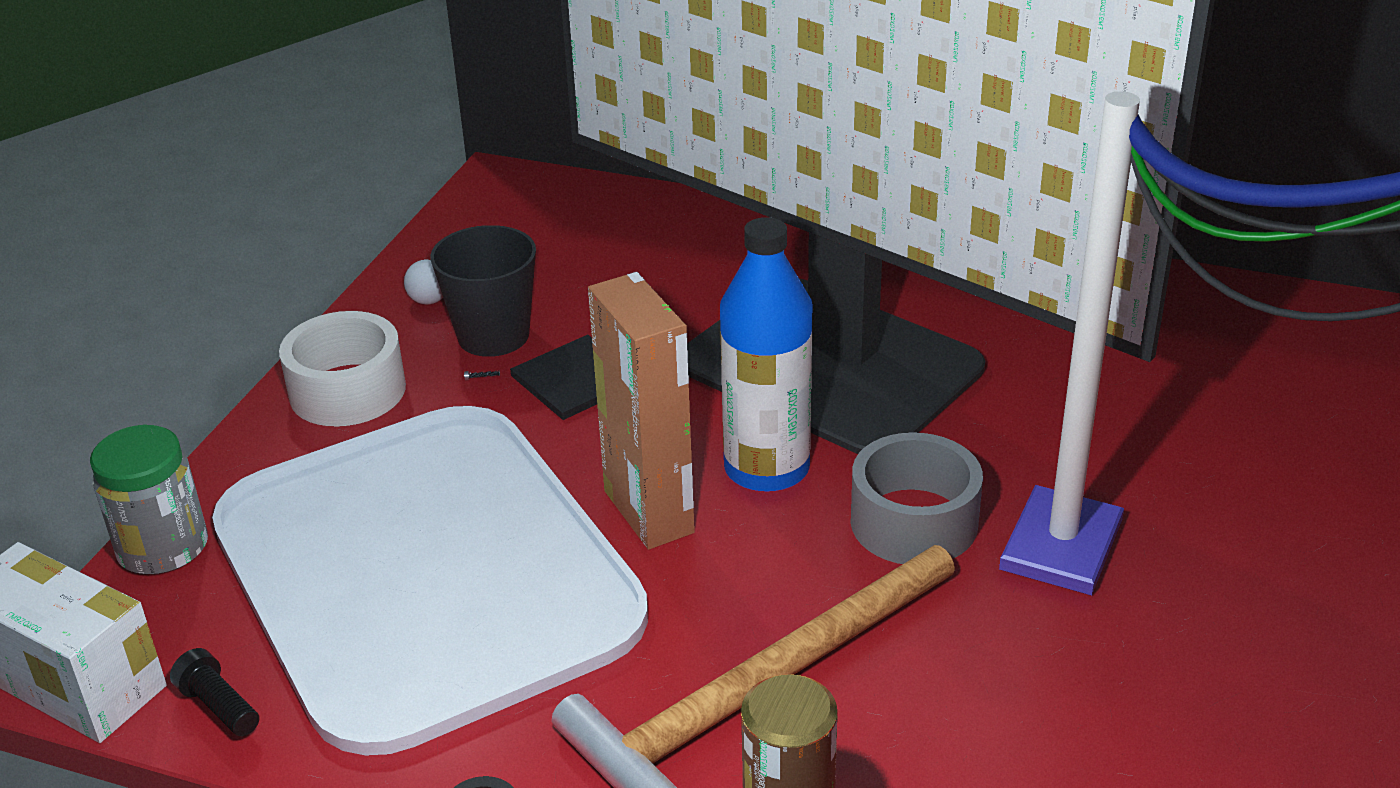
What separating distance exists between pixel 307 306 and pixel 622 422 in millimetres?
1754

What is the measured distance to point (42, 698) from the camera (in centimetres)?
109.7

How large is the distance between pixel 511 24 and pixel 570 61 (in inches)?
8.83

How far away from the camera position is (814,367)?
4.534 feet

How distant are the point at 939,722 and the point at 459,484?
42.2 centimetres

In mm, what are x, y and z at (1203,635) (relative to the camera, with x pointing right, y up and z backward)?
(344, -165, -1137)

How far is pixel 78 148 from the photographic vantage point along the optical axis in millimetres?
3301

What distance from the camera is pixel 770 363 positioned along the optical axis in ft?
3.936

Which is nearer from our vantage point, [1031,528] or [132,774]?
[132,774]

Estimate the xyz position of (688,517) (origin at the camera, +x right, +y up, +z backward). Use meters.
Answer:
(-0.008, -0.091, -1.223)

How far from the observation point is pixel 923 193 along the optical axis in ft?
4.055

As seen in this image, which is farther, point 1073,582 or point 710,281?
point 710,281

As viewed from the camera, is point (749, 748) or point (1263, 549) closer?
point (749, 748)

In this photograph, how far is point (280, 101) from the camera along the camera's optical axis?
3441mm

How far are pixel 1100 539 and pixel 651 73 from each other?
1.697 ft

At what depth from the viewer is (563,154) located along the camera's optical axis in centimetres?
168.3

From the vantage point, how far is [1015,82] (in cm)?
113.5
